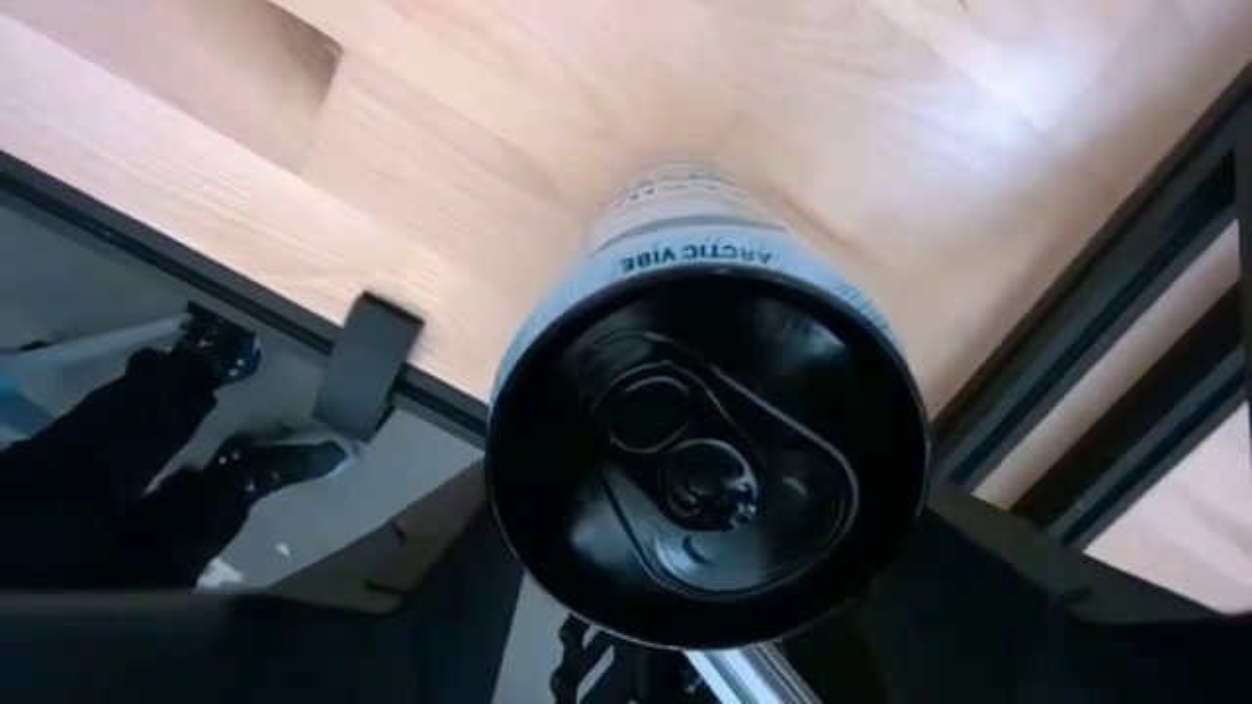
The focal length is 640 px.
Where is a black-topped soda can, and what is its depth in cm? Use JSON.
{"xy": [711, 440], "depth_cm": 7.8}
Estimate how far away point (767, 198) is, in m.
0.22
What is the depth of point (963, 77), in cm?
19.9
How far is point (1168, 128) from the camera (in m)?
0.20
